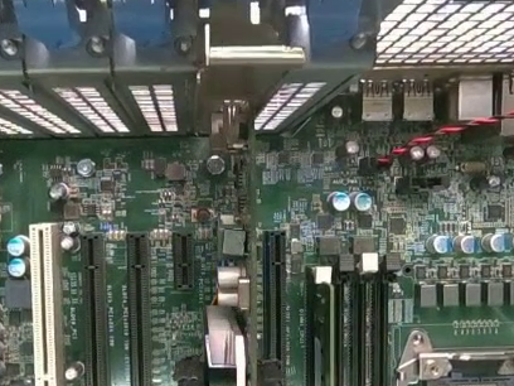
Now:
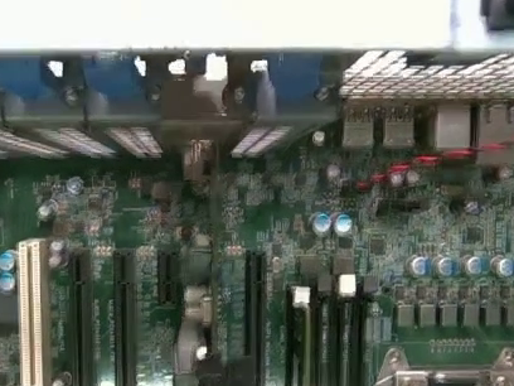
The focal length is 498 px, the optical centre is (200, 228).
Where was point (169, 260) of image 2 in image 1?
[185, 243]
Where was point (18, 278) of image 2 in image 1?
[29, 262]
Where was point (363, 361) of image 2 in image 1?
[385, 344]
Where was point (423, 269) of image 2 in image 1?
[445, 247]
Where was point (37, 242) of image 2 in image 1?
[48, 226]
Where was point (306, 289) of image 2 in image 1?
[328, 268]
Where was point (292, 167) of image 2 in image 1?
[309, 145]
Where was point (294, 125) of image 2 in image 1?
[327, 80]
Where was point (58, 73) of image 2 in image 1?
[82, 19]
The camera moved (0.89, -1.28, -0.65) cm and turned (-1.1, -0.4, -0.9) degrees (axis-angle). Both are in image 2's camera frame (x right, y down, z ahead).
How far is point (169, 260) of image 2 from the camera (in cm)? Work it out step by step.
In image 1: (185, 243)
Lens distortion: small
Corrected for the turn = (185, 243) rotated by (1.1, 0.4, 0.9) degrees = (188, 233)
Disparity in y = 233 − 260 = -27 px
Pixels from centre = 233 − 228 = 5 px
Depth = (focal length × move down − pixels from centre × move ahead) ÷ disparity = (498 × (-1.28) − 5 × (-0.65)) ÷ (-27) = (-637.44 − (-3.25)) ÷ (-27) = -634.19 ÷ (-27) = 23.5 cm
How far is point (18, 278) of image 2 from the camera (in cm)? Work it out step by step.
In image 1: (29, 262)
Lens distortion: small
Corrected for the turn = (29, 262) rotated by (1.1, 0.4, 0.9) degrees = (33, 250)
Disparity in y = 250 − 278 = -28 px
Pixels from centre = 250 − 228 = 22 px
Depth = (focal length × move down − pixels from centre × move ahead) ÷ disparity = (498 × (-1.28) − 22 × (-0.65)) ÷ (-28) = (-637.44 − (-14.3)) ÷ (-28) = -623.14 ÷ (-28) = 22.3 cm
